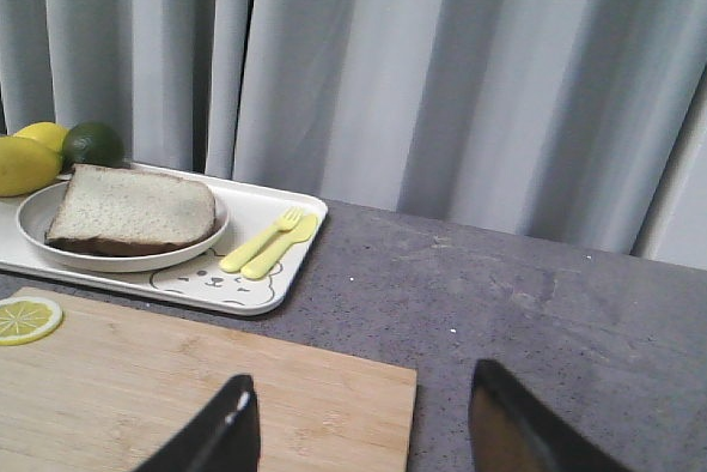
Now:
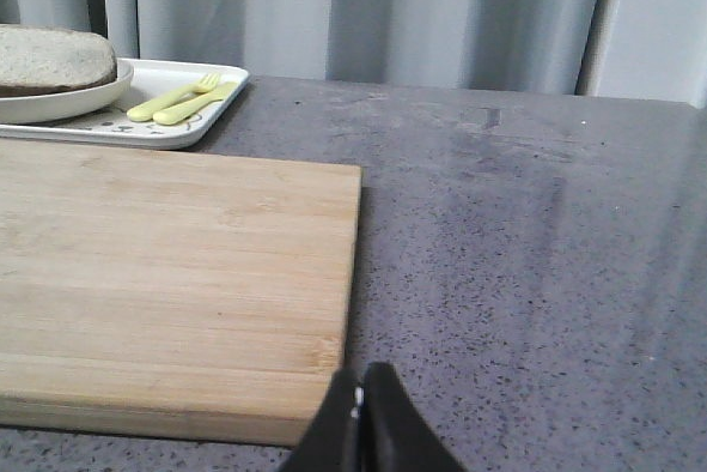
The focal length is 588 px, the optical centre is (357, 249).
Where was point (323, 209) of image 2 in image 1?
[379, 436]
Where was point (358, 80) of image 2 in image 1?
[425, 211]
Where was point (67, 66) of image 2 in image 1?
[175, 220]
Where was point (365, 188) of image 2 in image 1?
[418, 389]
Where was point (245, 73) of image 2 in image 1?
[324, 207]
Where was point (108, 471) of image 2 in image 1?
out of view
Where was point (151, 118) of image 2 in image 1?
[239, 269]
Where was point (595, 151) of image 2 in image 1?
[640, 351]
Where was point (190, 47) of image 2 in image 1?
[278, 165]
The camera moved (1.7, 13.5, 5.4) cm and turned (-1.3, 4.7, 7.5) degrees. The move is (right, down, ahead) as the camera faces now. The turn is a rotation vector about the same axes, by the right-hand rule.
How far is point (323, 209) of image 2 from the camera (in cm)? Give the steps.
Match in image 1: (379, 436)
Lens distortion: small
With the camera's turn undone = (379, 436) rotated by (1.3, -4.7, -7.5) degrees = (354, 420)
Shift in y = 420 - 209 = 211 px
Pixels from centre = 420 - 249 = 171 px
Depth = (focal length * move down - pixels from centre * move ahead) / shift = (588 * 13.5 - 171 * 5.4) / 211 = (7938 - 923.4) / 211 = 7014.6 / 211 = 33.2 cm
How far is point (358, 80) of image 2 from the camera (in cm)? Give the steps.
Match in image 1: (425, 211)
Lens distortion: small
With the camera's turn undone = (425, 211) rotated by (1.3, -4.7, -7.5) degrees = (370, 192)
Shift in y = 192 - 80 = 112 px
Pixels from centre = 192 - 249 = -57 px
Depth = (focal length * move down - pixels from centre * move ahead) / shift = (588 * 13.5 - (-57) * 5.4) / 112 = (7938 - (-307.8)) / 112 = 8245.8 / 112 = 73.6 cm
